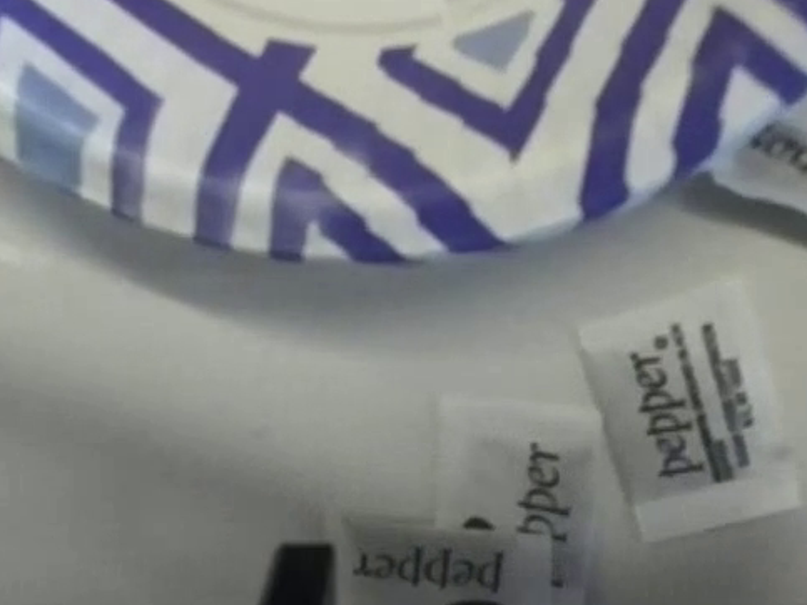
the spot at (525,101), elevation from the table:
0.03 m.
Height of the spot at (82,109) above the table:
0.03 m.
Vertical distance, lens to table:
0.18 m.
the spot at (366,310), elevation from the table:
0.00 m.
